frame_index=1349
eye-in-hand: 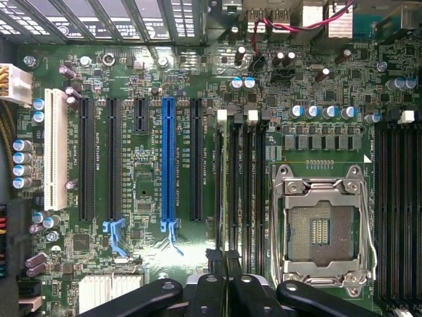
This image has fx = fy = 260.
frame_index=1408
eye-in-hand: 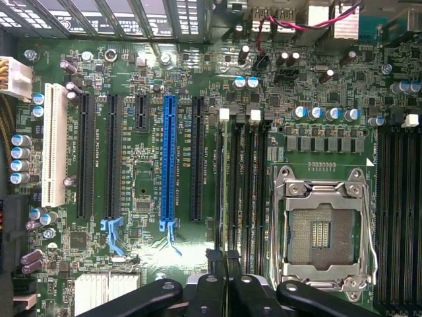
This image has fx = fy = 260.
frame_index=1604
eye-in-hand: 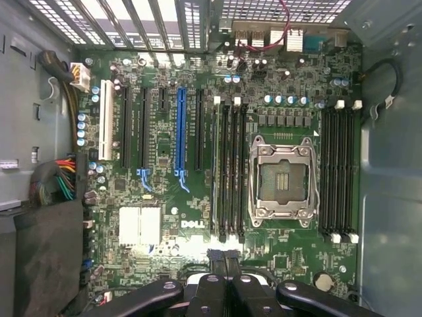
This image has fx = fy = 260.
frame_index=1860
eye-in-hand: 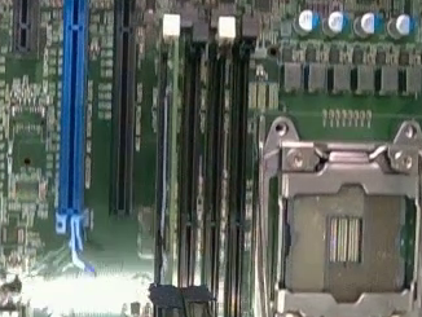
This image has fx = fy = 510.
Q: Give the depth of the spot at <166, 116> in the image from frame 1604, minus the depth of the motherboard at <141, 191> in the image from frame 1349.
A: 0.097 metres
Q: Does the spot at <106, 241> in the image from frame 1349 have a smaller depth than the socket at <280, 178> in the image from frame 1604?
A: yes
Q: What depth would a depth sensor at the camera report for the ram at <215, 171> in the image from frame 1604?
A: 0.297 metres
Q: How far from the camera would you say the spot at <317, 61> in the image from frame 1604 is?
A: 0.303 metres
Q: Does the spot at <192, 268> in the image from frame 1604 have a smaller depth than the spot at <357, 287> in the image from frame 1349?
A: no
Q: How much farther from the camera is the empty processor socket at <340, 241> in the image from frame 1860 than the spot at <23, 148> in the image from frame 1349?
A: 0.041 metres
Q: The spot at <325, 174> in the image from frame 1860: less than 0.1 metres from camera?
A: no
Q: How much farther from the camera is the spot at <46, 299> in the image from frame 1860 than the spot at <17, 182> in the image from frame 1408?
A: 0.032 metres
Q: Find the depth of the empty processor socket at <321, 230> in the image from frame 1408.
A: 0.199 metres
